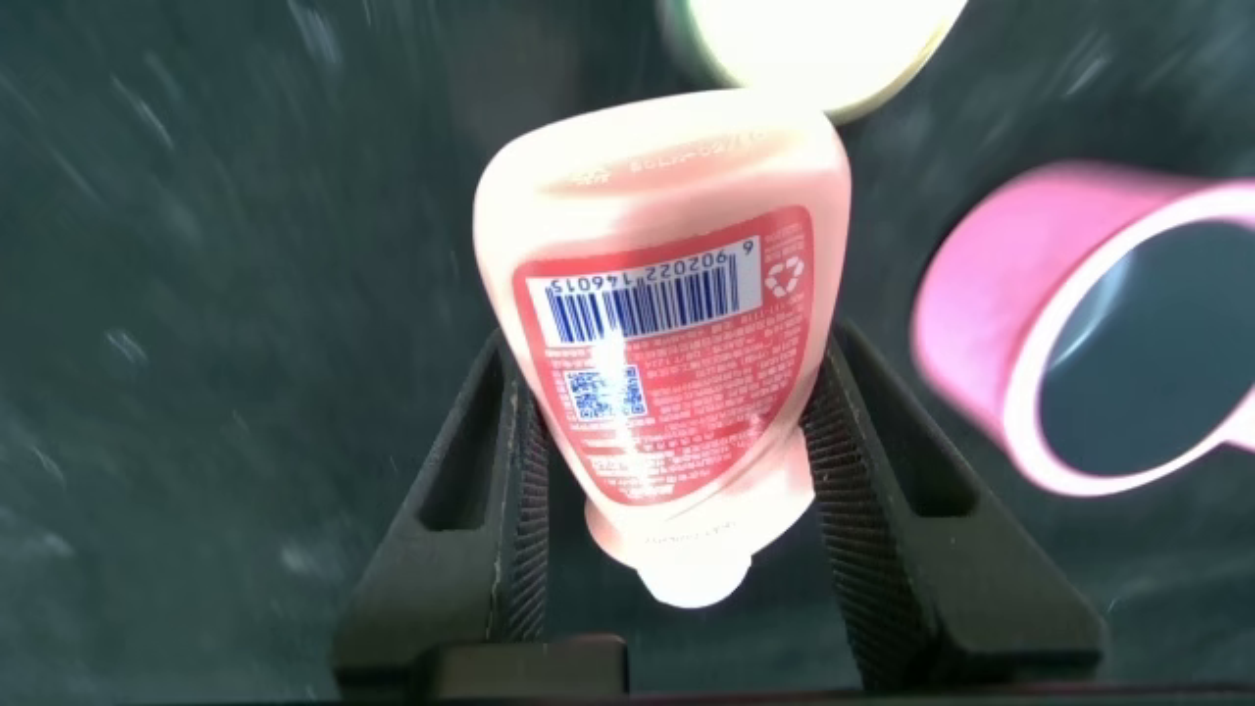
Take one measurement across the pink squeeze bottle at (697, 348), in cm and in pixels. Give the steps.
Real size ≈ 4.5 cm
Opposite edges: (530, 382), (828, 322)
Size in the image = sqrt((828 - 530)^2 + (382 - 322)^2) = 304 px
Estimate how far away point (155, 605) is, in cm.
20.3
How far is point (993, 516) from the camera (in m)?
0.07
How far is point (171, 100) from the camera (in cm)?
15.0
